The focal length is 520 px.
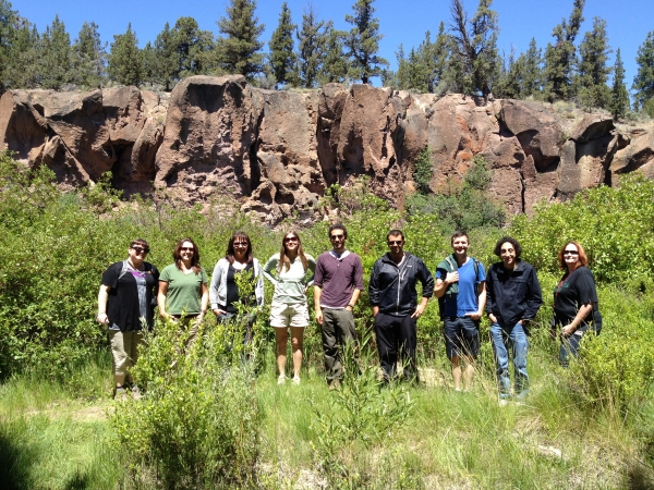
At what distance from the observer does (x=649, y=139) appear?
30.2 meters

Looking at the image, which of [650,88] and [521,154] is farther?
[650,88]

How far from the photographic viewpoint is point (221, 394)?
370 cm

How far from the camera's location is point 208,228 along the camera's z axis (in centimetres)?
1223

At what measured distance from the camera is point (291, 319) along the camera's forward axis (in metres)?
6.00

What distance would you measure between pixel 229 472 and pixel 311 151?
77.8ft

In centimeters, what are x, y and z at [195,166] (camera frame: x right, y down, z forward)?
(-608, -366, 2417)

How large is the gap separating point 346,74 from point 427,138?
10.2 m

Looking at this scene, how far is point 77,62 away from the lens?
39.1 metres

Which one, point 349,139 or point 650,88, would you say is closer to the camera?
point 349,139

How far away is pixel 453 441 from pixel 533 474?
26.4 inches

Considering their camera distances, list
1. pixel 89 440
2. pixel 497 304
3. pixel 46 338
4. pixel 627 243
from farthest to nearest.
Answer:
pixel 627 243
pixel 46 338
pixel 497 304
pixel 89 440

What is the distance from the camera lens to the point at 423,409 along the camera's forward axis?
4.73 metres

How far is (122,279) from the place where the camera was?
5.55 metres

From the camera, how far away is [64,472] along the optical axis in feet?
13.4

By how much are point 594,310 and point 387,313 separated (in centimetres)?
203

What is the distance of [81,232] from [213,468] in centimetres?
475

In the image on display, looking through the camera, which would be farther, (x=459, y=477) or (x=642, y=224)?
(x=642, y=224)

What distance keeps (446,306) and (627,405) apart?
1847 mm

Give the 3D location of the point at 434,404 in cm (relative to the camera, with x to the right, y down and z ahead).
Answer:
(98, 146, 478)

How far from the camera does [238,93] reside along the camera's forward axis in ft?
78.4

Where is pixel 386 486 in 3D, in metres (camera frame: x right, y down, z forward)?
(0.39, 1.59, 3.43)

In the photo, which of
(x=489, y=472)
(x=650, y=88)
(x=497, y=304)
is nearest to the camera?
(x=489, y=472)
